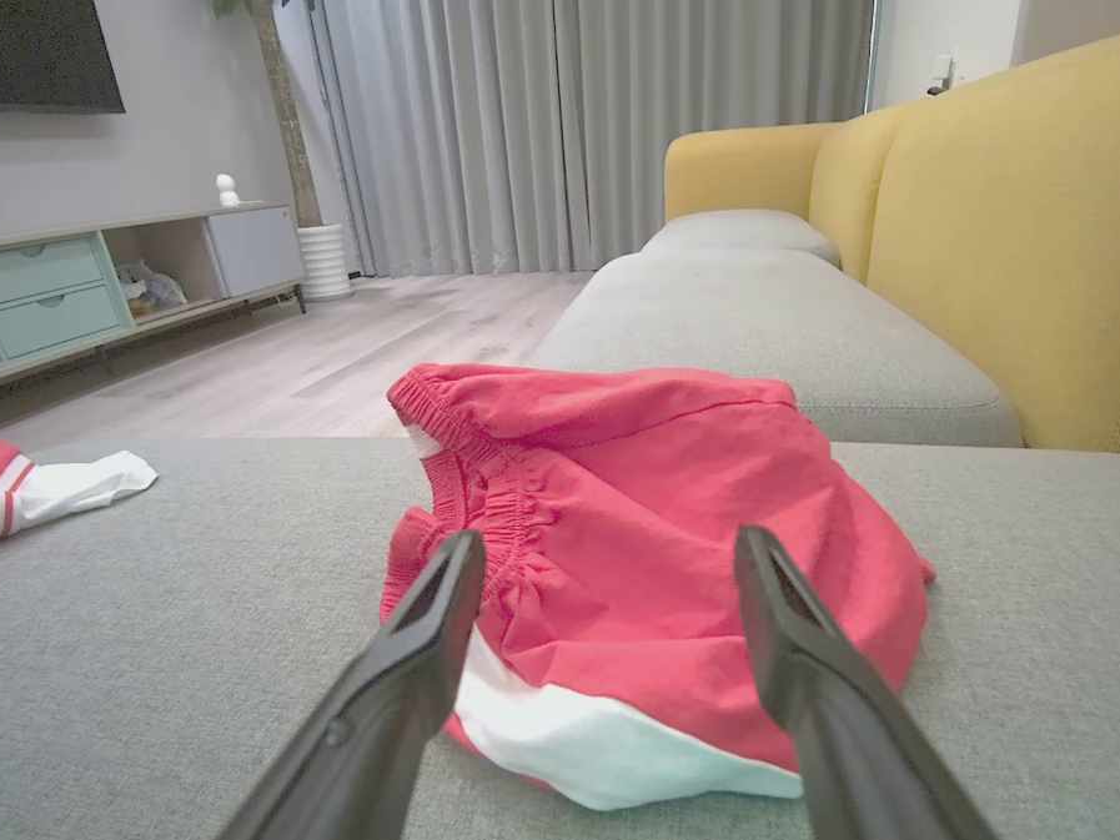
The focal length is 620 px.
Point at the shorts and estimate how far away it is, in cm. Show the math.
Location: (649, 551)
Endpoints: (652, 803), (663, 370)
Size in pixels = sqrt((663 - 652)**2 + (803 - 370)**2) = 433 px
True size ~ 16.6 cm
Distance = focal length * true size / size in pixels = 620 * 16.6 / 433 = 23.8 cm
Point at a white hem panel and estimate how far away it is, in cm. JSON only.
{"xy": [601, 748], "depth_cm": 18.2}
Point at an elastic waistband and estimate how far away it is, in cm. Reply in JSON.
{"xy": [456, 469], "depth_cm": 29.3}
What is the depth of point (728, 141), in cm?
254.3
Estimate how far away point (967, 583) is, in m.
0.274
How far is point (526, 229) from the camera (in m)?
3.590
